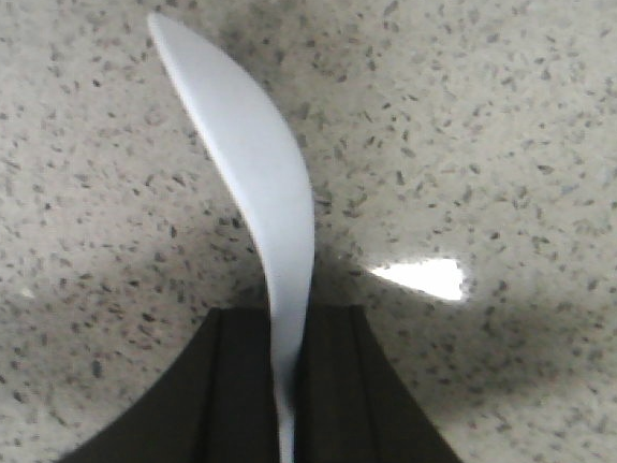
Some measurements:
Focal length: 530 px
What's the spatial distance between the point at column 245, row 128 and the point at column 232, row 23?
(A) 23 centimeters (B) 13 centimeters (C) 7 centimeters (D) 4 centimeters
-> (D)
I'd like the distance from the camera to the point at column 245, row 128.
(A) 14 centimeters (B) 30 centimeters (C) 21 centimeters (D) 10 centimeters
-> (D)
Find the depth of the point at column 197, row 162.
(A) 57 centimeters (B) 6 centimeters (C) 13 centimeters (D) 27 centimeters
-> (C)
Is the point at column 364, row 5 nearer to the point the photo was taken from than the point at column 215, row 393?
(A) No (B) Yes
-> (A)
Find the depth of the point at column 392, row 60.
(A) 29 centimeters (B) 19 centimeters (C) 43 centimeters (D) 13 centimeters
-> (D)
